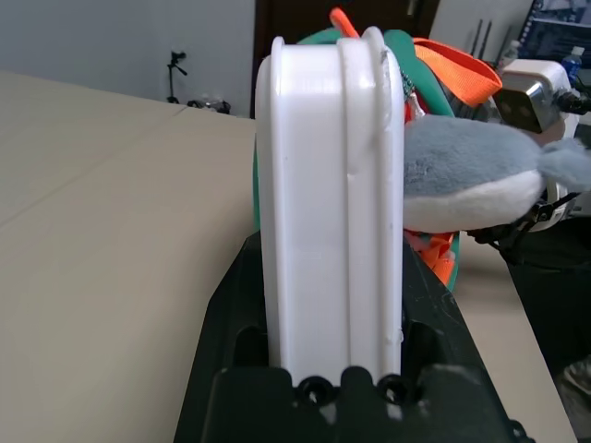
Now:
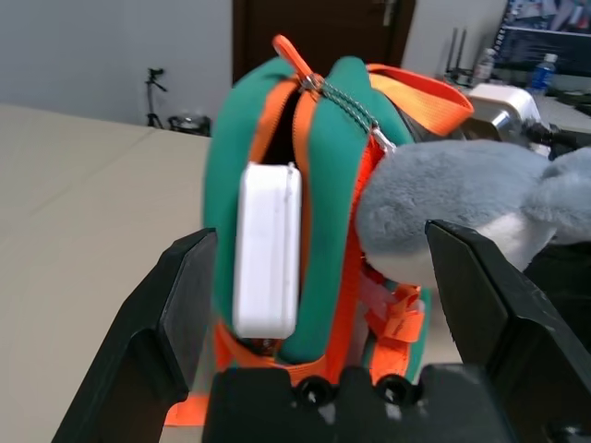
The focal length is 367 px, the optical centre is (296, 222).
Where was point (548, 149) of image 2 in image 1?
[577, 117]
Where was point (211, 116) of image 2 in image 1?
[229, 101]
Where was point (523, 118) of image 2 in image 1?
[555, 89]
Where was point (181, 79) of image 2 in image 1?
[202, 63]
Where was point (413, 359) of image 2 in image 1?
hidden
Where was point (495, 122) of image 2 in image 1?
[528, 92]
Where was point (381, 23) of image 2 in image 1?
[405, 12]
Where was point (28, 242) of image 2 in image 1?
[77, 200]
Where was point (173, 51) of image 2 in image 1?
[195, 34]
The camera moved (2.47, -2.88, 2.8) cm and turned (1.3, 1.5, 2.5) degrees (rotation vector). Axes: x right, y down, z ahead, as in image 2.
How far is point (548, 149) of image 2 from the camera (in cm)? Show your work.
Match in image 1: (577, 117)
Lens distortion: small
Corrected for the turn = (577, 117) rotated by (-1.3, -1.5, -2.5) degrees = (556, 116)
Shift in y = 116 − 149 = -33 px
Pixels from centre = 116 − 222 = -106 px
Depth = (focal length × move down − pixels from centre × move ahead) ÷ shift = (367 × (-2.88) − (-106) × 2.8) ÷ (-33) = (-1056.96 − (-296.8)) ÷ (-33) = -760.16 ÷ (-33) = 23.0 cm
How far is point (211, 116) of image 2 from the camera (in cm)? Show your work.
Match in image 1: (229, 101)
Lens distortion: small
Corrected for the turn = (229, 101) rotated by (-1.3, -1.5, -2.5) degrees = (215, 113)
Shift in x = 215 − 211 = 4 px, too small to triangulate
Depth by eye ≈ 240.8 cm
